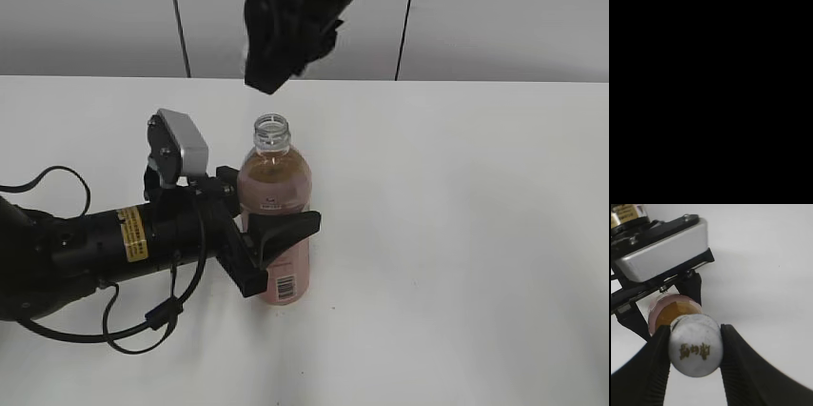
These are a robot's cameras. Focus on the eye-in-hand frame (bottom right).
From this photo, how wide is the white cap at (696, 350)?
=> About 2.6 cm
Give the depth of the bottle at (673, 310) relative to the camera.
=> About 18.8 cm
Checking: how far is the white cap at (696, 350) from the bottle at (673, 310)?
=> About 9.5 cm
